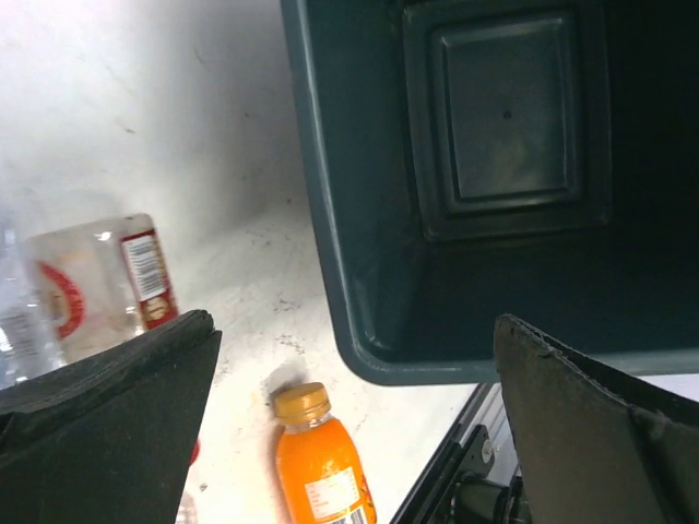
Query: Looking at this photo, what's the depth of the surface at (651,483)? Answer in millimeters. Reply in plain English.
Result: From the viewpoint of this photo, the surface at (651,483) is 62 mm away.
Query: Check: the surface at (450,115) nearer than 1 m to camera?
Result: yes
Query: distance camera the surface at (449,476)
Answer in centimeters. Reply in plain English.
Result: Seen from the camera, the surface at (449,476) lies at a depth of 55.5 cm.
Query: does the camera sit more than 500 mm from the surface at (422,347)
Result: no
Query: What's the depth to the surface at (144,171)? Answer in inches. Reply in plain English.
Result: Looking through the camera, the surface at (144,171) is about 11.9 in away.
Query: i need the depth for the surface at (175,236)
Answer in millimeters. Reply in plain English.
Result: Relative to the camera, the surface at (175,236) sits at a depth of 315 mm.
